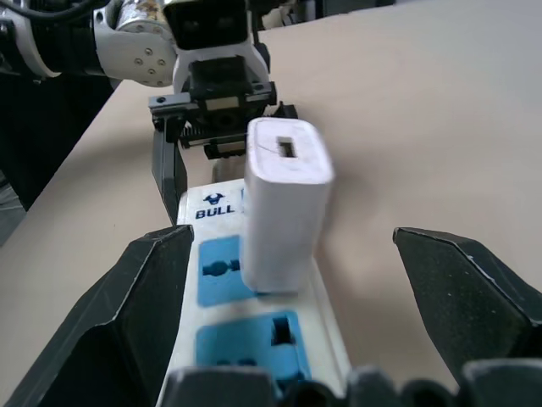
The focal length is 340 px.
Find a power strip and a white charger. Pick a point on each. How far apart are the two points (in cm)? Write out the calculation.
Power strip: at (255, 318), depth ≈ 11.3 cm
White charger: at (287, 204), depth ≈ 8.8 cm
Offset across the image ≈ 4.0 cm
Depth offset = 11.3 − 8.8 = 2.5 cm
Distance = √(offset across the image² + depth offset²) = √(4.0² + 2.5²) = 4.7 cm
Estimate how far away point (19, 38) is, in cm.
23.6
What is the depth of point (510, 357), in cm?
6.1
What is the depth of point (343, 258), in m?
0.172
